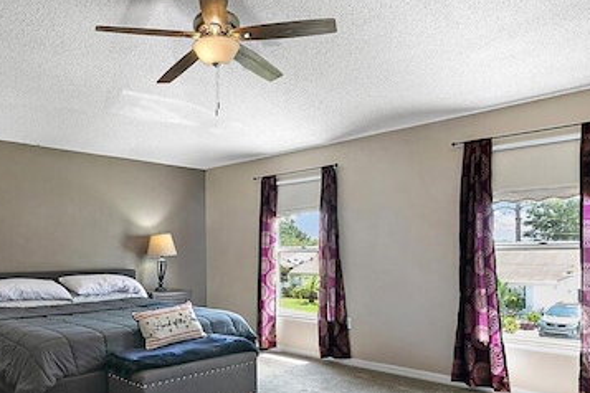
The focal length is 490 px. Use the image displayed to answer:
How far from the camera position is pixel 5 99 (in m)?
4.11

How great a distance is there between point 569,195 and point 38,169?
17.0 feet

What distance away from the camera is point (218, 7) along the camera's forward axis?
8.65 ft

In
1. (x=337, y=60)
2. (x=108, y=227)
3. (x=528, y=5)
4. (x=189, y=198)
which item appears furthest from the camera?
(x=189, y=198)

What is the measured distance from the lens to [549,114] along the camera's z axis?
4534 millimetres

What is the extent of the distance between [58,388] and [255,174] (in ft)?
13.4

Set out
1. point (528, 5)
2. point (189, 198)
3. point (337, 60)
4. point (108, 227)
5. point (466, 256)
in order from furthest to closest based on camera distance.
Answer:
point (189, 198), point (108, 227), point (466, 256), point (337, 60), point (528, 5)

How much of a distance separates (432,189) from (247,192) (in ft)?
8.29

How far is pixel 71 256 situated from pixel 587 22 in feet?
16.8

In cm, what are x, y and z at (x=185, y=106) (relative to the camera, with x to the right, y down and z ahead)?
(-104, -84, 468)

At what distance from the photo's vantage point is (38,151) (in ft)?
17.6

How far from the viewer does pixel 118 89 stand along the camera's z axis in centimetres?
422

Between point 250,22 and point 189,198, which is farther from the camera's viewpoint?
point 189,198

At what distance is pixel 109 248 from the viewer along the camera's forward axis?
590 centimetres

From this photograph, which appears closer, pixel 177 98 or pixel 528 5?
pixel 528 5

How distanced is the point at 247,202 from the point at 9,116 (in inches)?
123

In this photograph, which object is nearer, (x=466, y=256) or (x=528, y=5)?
(x=528, y=5)

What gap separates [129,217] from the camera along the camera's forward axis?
617 centimetres

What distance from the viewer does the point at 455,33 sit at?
360 centimetres

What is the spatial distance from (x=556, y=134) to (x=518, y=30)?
50.0 inches

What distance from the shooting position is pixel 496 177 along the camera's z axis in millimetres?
4743

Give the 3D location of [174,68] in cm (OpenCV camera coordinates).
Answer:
(-77, -79, 312)

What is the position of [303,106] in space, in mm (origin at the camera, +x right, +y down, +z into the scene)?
(44, -811, 4763)
